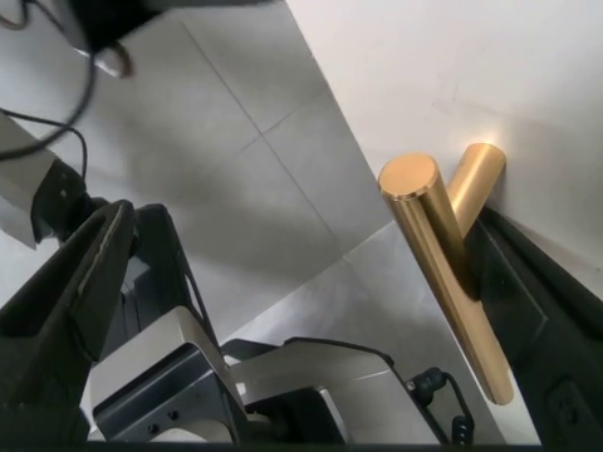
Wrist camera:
Which object, pixel (225, 201) or pixel (346, 294), has more distance to the camera?
A. pixel (225, 201)
B. pixel (346, 294)
-> B.
Check whether the distance from the camera to pixel (165, 195) is below 140 cm.
A. No
B. Yes
-> B.
Find the difference in distance from the camera, pixel (212, 216) versus pixel (127, 167).
A. 10.8 cm
B. 21.7 cm
-> A.
Work out how far pixel (167, 152) is from the camera's viewpoint.
A. 119.8 cm
B. 68.3 cm
-> B.
